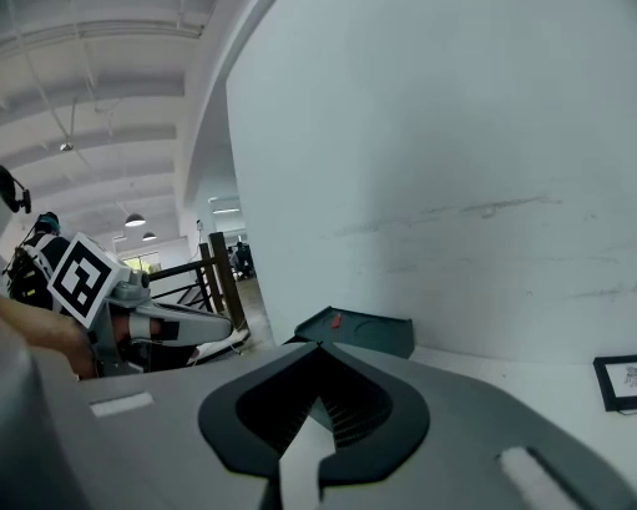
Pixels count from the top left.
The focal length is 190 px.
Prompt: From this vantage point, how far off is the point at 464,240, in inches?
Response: 10.5 in

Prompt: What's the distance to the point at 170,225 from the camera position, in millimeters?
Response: 3918 mm

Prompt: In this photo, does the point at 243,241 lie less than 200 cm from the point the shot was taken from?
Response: no

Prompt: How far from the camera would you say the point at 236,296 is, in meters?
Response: 1.923 m

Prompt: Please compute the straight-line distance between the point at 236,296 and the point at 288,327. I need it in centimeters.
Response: 134.2 cm

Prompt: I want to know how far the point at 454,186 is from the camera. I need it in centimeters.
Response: 25.9 cm

